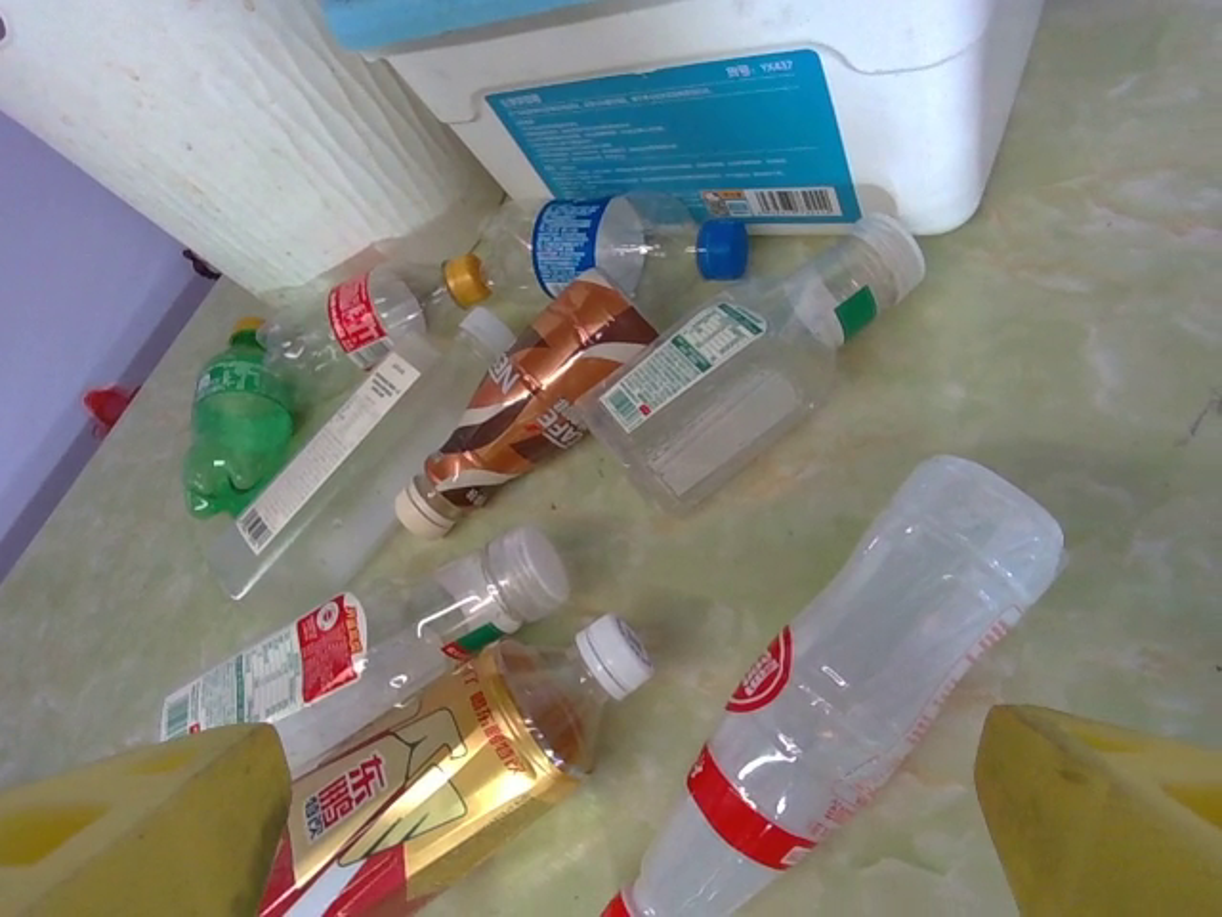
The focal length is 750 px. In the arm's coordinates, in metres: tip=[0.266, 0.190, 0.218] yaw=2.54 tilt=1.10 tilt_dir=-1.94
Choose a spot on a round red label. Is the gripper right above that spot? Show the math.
Round red label: at (766, 677)
Spot straight below the gripper: (889, 886)
Gap right in the image ≈ -0.019 m
Gap up in the image ≈ 0.059 m
Image right, in the arm's axes = (cos(yaw), sin(yaw)) = (cos(2.54), sin(2.54)) = (-0.824, 0.566)
Image up, in the arm's axes = (-sin(yaw), cos(yaw)) = (-0.566, -0.824)
Move = gap right · image right + gap up · image up = -0.019 · (-0.824, 0.566) + 0.059 · (-0.566, -0.824) = (-0.018, -0.059) m
Goal = tip + move = (0.266, 0.190) + (-0.018, -0.059) = (0.248, 0.131) m
Length of the move = √((-0.018)² + (-0.059)²) = 0.062 m
Lined up (within 0.02 m)? 0.062 ≥ 0.02, so no
